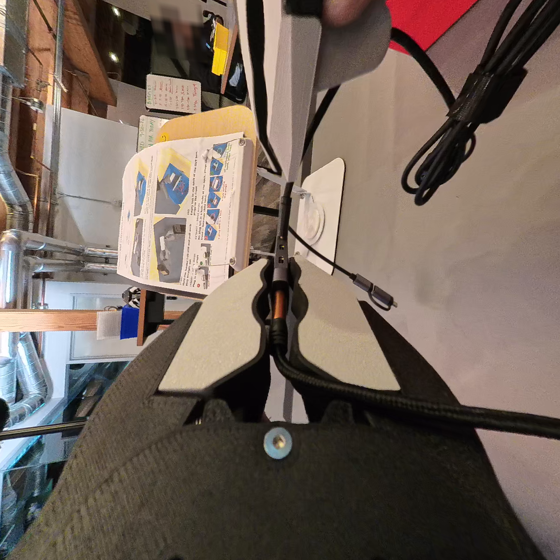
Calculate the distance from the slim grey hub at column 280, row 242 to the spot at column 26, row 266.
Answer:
140.2 inches
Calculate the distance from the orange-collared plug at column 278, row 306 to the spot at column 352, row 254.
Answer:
12.1 inches
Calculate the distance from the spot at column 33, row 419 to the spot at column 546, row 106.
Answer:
176.3 inches
